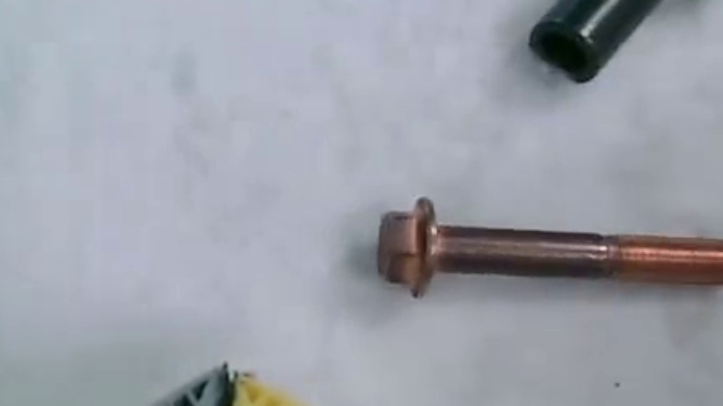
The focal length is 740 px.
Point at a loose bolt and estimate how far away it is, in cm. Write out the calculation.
Location: (558, 256)
Edges: (378, 248), (703, 237)
Apparent span = sqrt((703 - 378)^2 + (248 - 237)^2) = 325 px
Physical span: about 6.7 cm
Distance from the camera = focal length * physical span / apparent span = 740 * 6.7 / 325 = 15.3 cm
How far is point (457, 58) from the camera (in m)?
0.177
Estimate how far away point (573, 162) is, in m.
0.166
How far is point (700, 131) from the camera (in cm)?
16.6
